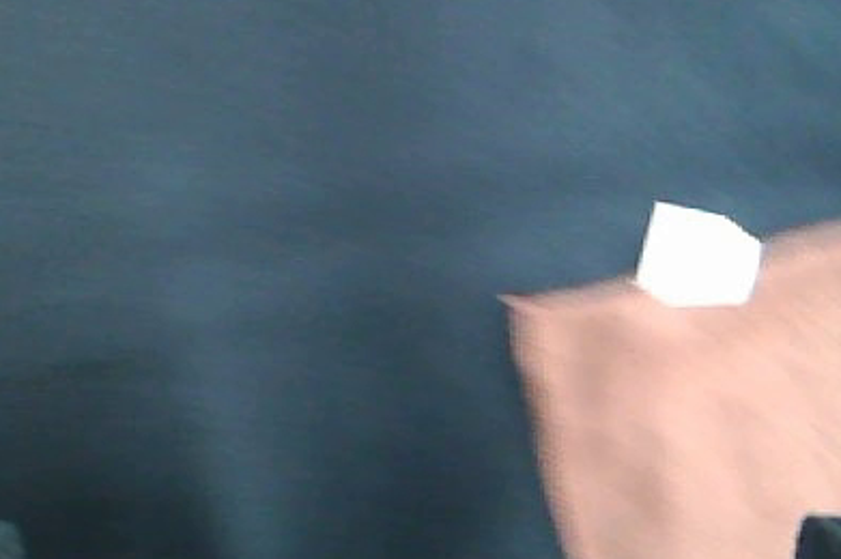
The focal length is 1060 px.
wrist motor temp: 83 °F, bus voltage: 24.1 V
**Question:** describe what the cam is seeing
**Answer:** A blurry view of a dark blue-grey surface with a peach-pink, cloth-like piece at the lower right and a flat white angular shape on its upper edge.

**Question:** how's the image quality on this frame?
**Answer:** Blurry, soft focus

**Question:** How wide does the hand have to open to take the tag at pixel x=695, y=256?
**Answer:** 4.5 centimetres

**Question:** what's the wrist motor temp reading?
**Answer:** 83 °F

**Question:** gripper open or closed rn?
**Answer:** It looks open, with the finger tips far apart at the bottom corners.

